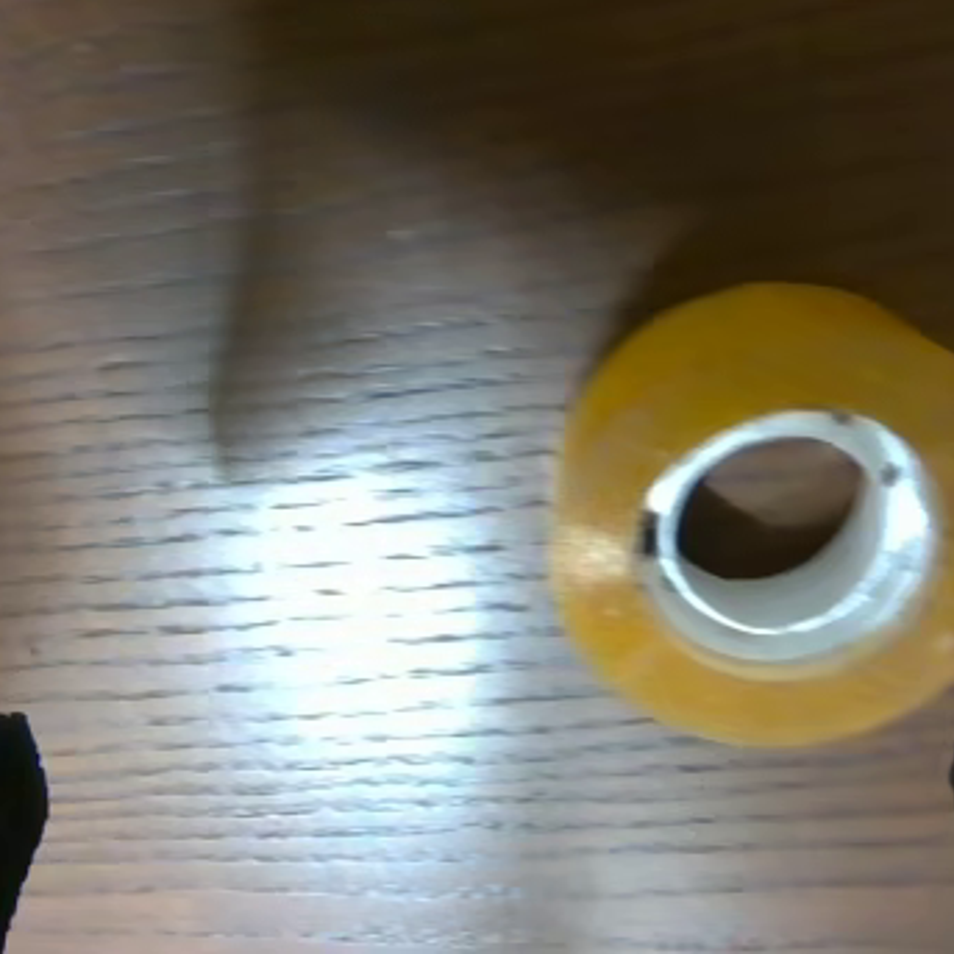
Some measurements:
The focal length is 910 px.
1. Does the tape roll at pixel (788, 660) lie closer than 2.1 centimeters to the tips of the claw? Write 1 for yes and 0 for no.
0
